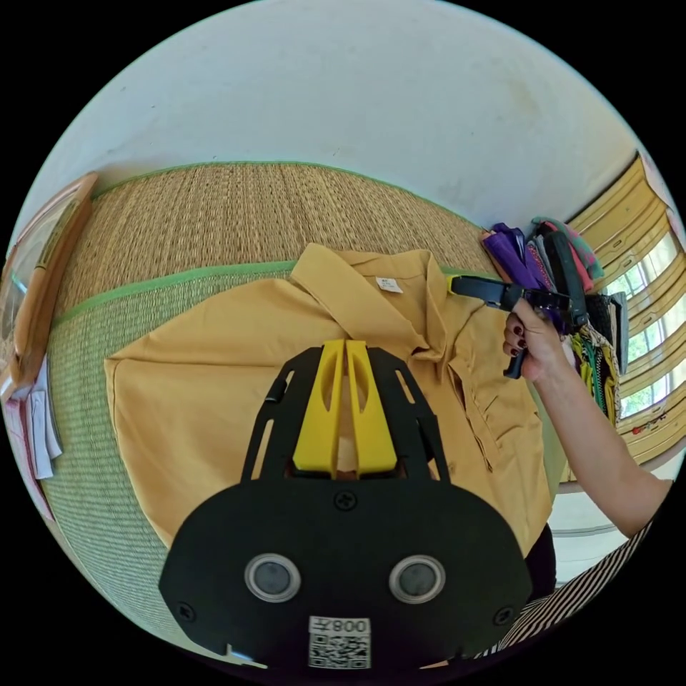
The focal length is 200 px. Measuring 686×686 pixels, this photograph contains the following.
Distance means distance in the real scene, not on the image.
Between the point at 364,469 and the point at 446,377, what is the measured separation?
0.883 feet

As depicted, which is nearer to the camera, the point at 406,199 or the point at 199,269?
the point at 199,269

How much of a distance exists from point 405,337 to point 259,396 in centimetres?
17.7

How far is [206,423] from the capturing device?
14.9cm

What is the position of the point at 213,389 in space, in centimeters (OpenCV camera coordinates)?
(-12.5, 3.8, 16.1)

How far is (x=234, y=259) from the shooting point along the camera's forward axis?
221 mm

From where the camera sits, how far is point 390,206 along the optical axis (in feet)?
1.35

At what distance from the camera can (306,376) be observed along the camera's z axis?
0.10 metres

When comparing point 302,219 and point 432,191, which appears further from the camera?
point 432,191

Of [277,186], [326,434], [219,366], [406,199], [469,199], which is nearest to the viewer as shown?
[326,434]

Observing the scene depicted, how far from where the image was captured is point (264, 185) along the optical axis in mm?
280

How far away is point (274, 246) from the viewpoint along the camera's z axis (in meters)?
0.25

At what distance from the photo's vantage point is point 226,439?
0.500ft

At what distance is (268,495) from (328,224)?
14.32 inches

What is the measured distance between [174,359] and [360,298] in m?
0.21

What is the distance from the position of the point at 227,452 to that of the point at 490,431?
40.2cm

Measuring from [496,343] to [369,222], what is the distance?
1.243 feet

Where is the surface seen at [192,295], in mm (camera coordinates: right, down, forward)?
(-176, -61, 184)

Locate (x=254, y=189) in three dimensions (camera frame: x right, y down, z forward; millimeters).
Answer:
(-168, -289, 270)

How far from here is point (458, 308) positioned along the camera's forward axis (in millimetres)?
340

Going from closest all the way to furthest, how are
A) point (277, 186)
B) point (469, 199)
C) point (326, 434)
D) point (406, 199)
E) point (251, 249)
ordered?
point (326, 434)
point (251, 249)
point (277, 186)
point (406, 199)
point (469, 199)

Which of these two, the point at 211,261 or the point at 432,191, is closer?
the point at 211,261

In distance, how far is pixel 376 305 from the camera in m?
0.22
